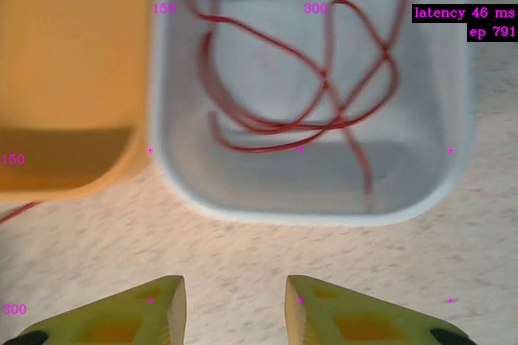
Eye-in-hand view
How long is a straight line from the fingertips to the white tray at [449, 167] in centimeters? around 13.7 centimetres
